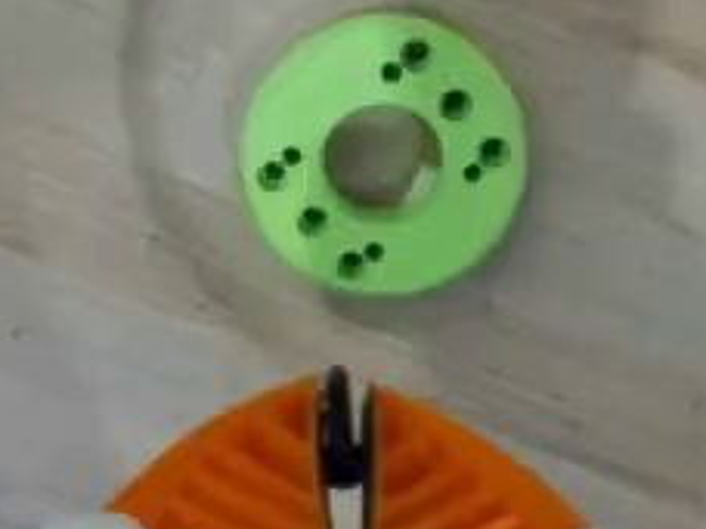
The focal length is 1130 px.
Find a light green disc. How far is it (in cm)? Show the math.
Pixel: (385, 57)
Opposite edges: (385, 13), (385, 295)
Size in the image = 295 − 13 = 282 px
Actual size ≈ 8.8 cm
Depth = focal length × actual size ÷ size in the image = 1130 × 8.8 ÷ 282 = 35.3 cm
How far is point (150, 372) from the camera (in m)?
0.406
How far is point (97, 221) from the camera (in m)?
0.384
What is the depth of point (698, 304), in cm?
38.9
